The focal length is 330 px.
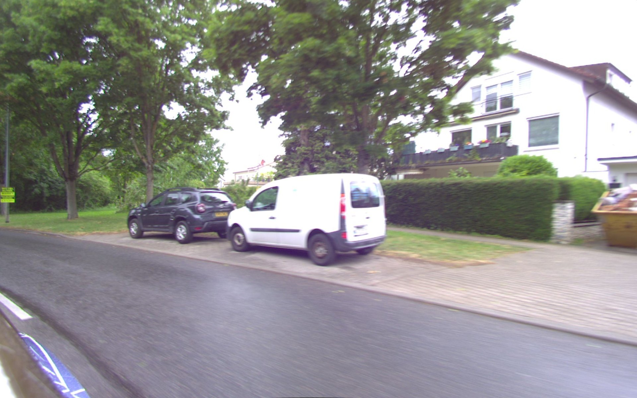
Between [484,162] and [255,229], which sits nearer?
[255,229]

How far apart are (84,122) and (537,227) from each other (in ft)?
75.5

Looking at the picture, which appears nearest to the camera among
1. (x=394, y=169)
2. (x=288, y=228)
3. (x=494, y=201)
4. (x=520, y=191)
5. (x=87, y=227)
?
(x=288, y=228)

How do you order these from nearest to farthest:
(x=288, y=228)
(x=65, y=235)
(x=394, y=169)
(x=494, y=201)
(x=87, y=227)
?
(x=288, y=228) → (x=494, y=201) → (x=65, y=235) → (x=87, y=227) → (x=394, y=169)

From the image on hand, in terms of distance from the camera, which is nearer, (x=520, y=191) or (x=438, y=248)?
(x=438, y=248)

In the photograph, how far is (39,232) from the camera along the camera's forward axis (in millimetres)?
13797

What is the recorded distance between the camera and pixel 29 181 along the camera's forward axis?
1226 inches

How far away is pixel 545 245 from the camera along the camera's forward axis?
335 inches

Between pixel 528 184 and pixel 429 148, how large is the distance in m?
13.0

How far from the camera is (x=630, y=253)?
7.66 m

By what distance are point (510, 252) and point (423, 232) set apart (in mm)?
3903

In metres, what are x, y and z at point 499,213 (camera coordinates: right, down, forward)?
(6.14, 0.51, 10.95)

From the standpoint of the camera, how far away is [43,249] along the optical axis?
955 centimetres

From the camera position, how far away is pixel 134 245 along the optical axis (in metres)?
9.53

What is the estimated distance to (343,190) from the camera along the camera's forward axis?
20.9 ft

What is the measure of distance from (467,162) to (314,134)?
399 inches

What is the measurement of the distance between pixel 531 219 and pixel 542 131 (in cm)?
1206

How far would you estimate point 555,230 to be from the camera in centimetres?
970

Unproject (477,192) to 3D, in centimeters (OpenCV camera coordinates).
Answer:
(572, -17, 1157)

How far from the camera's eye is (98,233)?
1303 centimetres

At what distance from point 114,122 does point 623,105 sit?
31.4 metres

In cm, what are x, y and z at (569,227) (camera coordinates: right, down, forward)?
(740, 83, 956)

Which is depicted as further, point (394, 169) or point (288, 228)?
point (394, 169)
